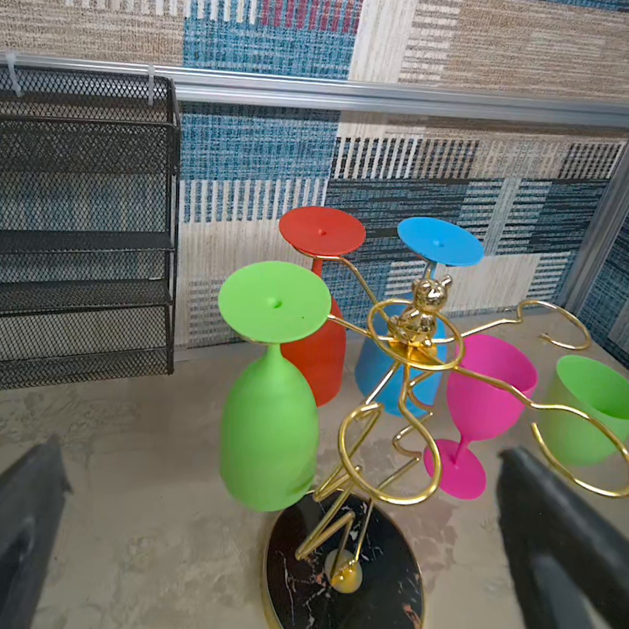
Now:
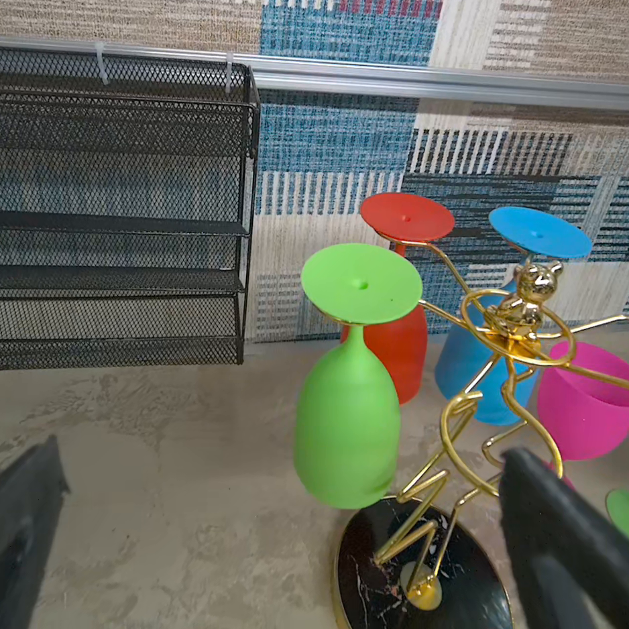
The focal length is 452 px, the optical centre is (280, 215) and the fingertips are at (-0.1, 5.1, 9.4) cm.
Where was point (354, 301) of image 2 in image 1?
[268, 320]
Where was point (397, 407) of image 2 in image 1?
[315, 411]
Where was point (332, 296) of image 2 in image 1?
[247, 317]
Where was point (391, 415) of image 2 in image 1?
[308, 420]
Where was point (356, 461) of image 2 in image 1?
[277, 467]
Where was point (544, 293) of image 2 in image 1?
[437, 304]
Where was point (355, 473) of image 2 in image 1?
[276, 478]
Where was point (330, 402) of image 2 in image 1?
[251, 413]
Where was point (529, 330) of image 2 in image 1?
[425, 338]
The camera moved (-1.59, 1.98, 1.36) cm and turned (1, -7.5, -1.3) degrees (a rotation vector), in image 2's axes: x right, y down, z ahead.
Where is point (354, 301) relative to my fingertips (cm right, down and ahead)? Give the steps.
In image 1: (268, 320)
Lens distortion: small
Without the rotation = (268, 320) rotated by (-1, 7.5, 1.3) degrees = (325, 329)
Disparity in x = 325 - 354 = -29 px
Pixels from centre = 325 - 280 = 45 px
Depth = (focal length * move right - pixels from centre * move ahead) / disparity = (452 * (-1.59) - 45 * 1.36) / (-29) = (-718.68 - 61.2) / (-29) = -779.88 / (-29) = 26.9 cm
Right of the camera ≈ 4.4 cm
Down from the camera ≈ 4.8 cm
Offset = (right, down, depth) - fingertips = (4.4, 4.8, 26.9) - (-0.1, 5.1, 9.4) = (4.5, -0.3, 17.5) cm
Is that point where the fingertips would close? no
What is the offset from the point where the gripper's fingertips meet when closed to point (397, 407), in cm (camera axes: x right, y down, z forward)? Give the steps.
In image 1: (315, 411)
Lens distortion: small
Without the rotation = (315, 411) rotated by (-1, 7.5, 1.3) degrees = (371, 426)
Disparity in x = 371 - 397 = -26 px
Pixels from centre = 371 - 280 = 91 px
Depth = (focal length * move right - pixels from centre * move ahead) / disparity = (452 * (-1.59) - 91 * 1.36) / (-26) = (-718.68 - 123.76) / (-26) = -842.44 / (-26) = 32.4 cm
Right of the camera ≈ 8.5 cm
Down from the camera ≈ 12.9 cm
Offset = (right, down, depth) - fingertips = (8.5, 12.9, 32.4) - (-0.1, 5.1, 9.4) = (8.6, 7.8, 23.0) cm
Is that point where the fingertips would close? no
